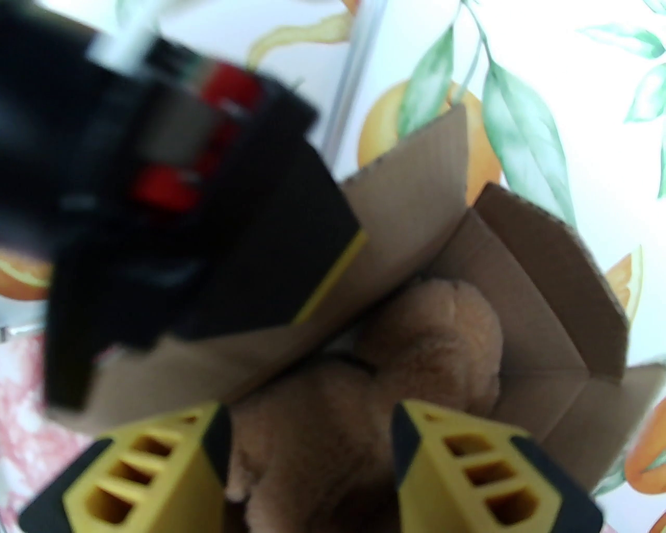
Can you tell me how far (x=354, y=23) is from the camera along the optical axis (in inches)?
20.11

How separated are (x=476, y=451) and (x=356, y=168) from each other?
60.9 cm

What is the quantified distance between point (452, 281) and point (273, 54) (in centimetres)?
44.3

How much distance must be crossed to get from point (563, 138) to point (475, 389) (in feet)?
1.20

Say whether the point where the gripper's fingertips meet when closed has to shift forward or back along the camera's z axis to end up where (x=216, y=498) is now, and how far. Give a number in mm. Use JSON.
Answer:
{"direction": "back", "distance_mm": 20}

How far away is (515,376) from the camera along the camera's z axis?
20.5 centimetres

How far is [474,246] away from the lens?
186mm

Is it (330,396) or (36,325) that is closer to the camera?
(330,396)

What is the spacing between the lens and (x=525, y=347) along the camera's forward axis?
189 millimetres

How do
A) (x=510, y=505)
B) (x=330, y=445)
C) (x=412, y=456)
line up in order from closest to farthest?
(x=510, y=505) → (x=412, y=456) → (x=330, y=445)

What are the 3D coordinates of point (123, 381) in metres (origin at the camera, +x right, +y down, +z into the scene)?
(-0.071, 0.049, 0.108)

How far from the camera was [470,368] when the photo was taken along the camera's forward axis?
0.17 metres

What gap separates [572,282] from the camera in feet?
0.41

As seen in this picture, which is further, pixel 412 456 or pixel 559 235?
pixel 559 235

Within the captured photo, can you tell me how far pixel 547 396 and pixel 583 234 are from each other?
311 mm

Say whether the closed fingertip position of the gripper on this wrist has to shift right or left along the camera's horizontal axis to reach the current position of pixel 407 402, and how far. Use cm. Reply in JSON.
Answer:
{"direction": "right", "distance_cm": 2.4}

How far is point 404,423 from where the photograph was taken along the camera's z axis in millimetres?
79

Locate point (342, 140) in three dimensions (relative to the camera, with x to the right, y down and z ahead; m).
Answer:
(0.058, -0.210, 0.642)

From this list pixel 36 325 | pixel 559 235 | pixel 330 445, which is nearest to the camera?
pixel 559 235

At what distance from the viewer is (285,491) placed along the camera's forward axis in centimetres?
14.1

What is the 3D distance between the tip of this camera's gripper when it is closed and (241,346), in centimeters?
5.5

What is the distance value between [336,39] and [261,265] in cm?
57.5

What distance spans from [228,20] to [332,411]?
0.48 metres

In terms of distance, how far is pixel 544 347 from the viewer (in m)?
0.17

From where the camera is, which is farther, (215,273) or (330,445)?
(330,445)

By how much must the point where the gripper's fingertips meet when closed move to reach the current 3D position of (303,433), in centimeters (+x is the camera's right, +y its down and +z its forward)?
(-0.7, 4.6, 7.0)

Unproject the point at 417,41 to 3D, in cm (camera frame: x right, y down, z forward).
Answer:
(17.2, -34.0, 46.8)
